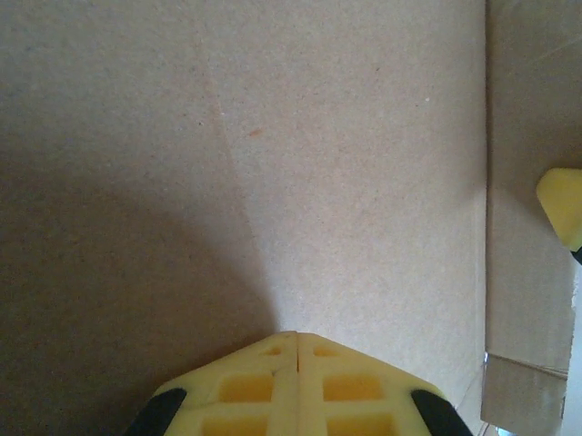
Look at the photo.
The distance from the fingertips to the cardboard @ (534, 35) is 18.2 cm.
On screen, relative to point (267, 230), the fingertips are lower.
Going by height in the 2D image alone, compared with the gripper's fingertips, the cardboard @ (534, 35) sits higher.
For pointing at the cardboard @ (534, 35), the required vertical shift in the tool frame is up.
